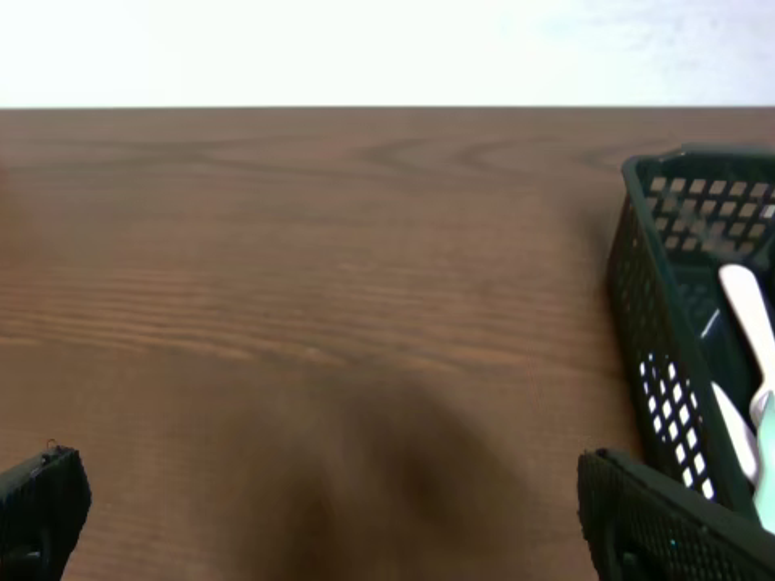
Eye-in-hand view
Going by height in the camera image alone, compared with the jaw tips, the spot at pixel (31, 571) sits lower.
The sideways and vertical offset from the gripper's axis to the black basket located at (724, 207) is 26.8 cm to the right and 3.0 cm down.
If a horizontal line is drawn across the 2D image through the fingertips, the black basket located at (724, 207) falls above it.
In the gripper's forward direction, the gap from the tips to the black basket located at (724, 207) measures 26.7 cm.
